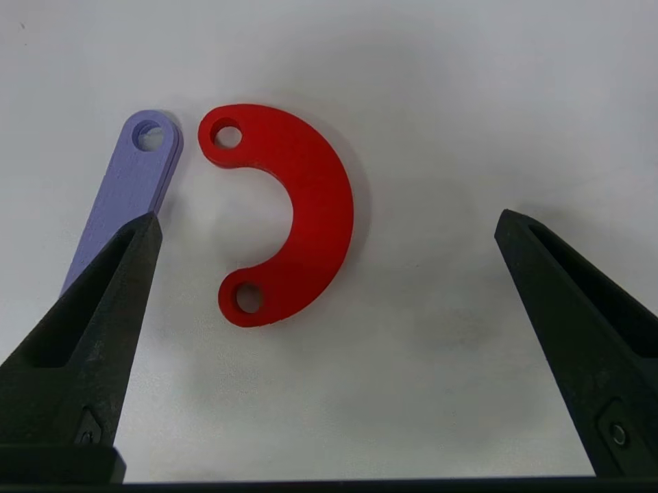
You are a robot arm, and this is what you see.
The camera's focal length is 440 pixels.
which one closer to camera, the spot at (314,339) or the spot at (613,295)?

The spot at (613,295) is the nearer one.

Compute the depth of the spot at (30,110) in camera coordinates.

149 mm.

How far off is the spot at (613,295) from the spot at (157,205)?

Roughly 124 mm in a straight line.

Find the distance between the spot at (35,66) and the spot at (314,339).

My estimate is 138 mm.

